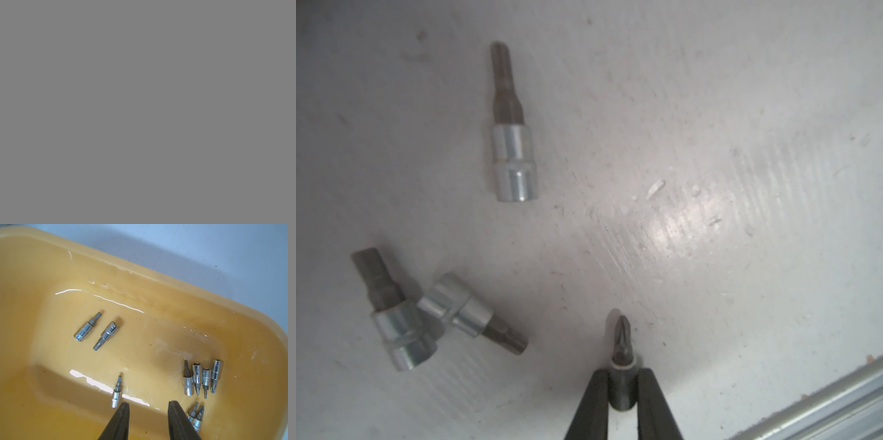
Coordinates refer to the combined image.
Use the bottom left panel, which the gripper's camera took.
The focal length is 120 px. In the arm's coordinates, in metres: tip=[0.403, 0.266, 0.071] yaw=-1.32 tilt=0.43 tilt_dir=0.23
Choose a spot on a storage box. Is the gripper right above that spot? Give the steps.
Storage box: at (15, 279)
Spot straight below the gripper: (141, 378)
Offset right in the image ≈ -0.115 m
Offset up in the image ≈ 0.096 m
Image right, in the arm's axes = (cos(yaw), sin(yaw)) = (cos(-1.32), sin(-1.32)) = (0.248, -0.969)
Image up, in the arm's axes = (-sin(yaw), cos(yaw)) = (0.969, 0.248)
Move = offset right × image right + offset up × image up = -0.115 × (0.248, -0.969) + 0.096 × (0.969, 0.248) = (0.065, 0.135) m
New position = tip + move = (0.403, 0.266) + (0.065, 0.135) = (0.468, 0.401) m
Distance to move = √(0.065² + 0.135²) = 0.150 m
Lined up (within 0.02 m)? 0.150 ≥ 0.02, so no
